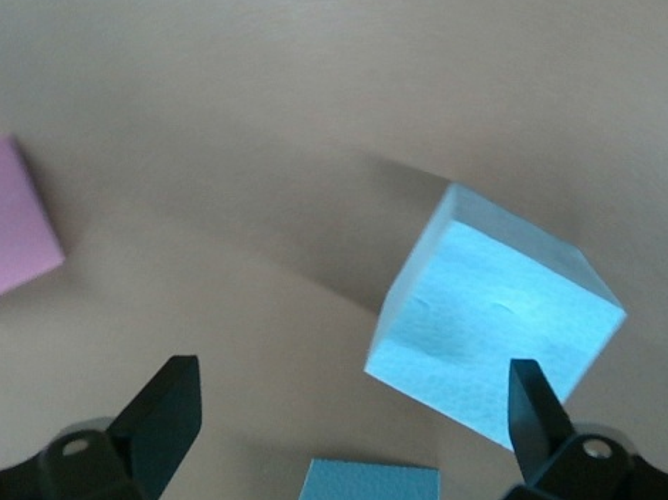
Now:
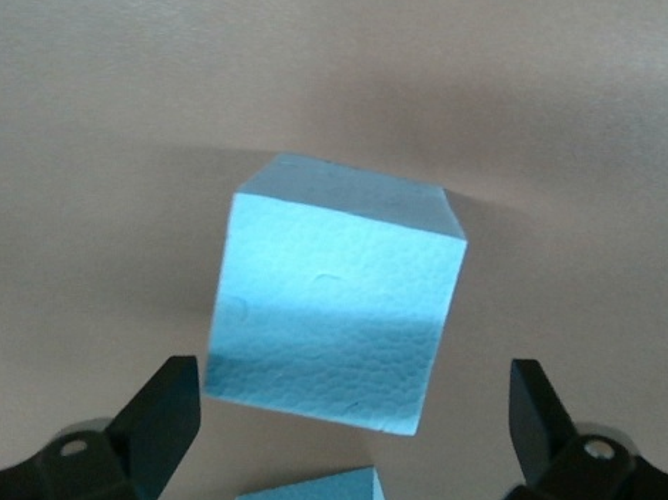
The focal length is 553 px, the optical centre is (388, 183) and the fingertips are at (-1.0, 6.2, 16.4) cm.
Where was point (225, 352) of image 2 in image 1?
[395, 342]
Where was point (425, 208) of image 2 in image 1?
[581, 269]
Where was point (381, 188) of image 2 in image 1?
[541, 239]
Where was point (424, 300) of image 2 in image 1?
[574, 349]
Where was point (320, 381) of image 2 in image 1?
[465, 389]
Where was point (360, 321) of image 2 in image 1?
[516, 350]
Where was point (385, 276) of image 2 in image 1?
[549, 320]
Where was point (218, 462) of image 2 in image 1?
[307, 425]
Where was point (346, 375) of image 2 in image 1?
[488, 390]
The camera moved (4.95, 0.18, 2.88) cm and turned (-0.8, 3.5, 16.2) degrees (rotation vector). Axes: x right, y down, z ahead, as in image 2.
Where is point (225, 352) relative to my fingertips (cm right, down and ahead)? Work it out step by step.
Same point in image 1: (395, 342)
Lens distortion: small
Without the rotation = (395, 342) rotated by (0.8, -3.5, -16.2) degrees = (404, 330)
Shift in x = 404 - 225 = 179 px
Pixels from centre = 404 - 388 = 16 px
Depth = (focal length * move right - pixels from centre * move ahead) / shift = (553 * 4.95 - 16 * 2.88) / 179 = (2737.35 - 46.08) / 179 = 2691.27 / 179 = 15.0 cm
Right of the camera = (x - centre x) * depth / focal length = (225 - 388) * 15.0 / 553 = -4.4 cm
Down from the camera = (y - centre y) * depth / focal length = (352 - 183) * 15.0 / 553 = 4.6 cm
Offset = (right, down, depth) - fingertips = (-4.4, 4.6, 15.0) - (-1.0, 6.2, 16.4) = (-3.4, -1.6, -1.4) cm
Between the fingers? maybe
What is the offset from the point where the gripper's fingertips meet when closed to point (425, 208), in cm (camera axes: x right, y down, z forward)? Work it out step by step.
Same point in image 1: (581, 269)
Lens distortion: small
Without the rotation = (581, 269) rotated by (0.8, -3.5, -16.2) degrees = (559, 208)
Shift in x = 559 - 425 = 134 px
Pixels from centre = 559 - 388 = 171 px
Depth = (focal length * move right - pixels from centre * move ahead) / shift = (553 * 4.95 - 171 * 2.88) / 134 = (2737.35 - 492.48) / 134 = 2244.87 / 134 = 16.8 cm
Right of the camera = (x - centre x) * depth / focal length = (425 - 388) * 16.8 / 553 = 1.1 cm
Down from the camera = (y - centre y) * depth / focal length = (208 - 183) * 16.8 / 553 = 0.8 cm
Offset = (right, down, depth) - fingertips = (1.1, 0.8, 16.8) - (-1.0, 6.2, 16.4) = (2.1, -5.4, 0.4) cm
Between the fingers? no
